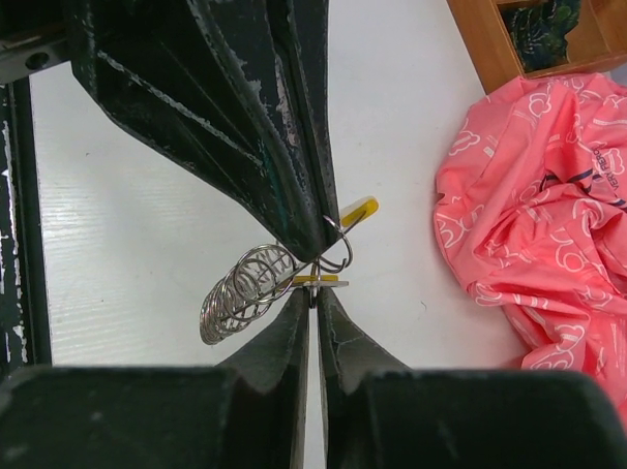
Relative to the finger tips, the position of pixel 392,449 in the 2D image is lower.
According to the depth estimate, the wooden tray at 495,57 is 43.9 cm from the camera.
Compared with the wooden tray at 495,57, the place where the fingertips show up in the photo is lower.
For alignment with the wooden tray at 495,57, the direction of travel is right.
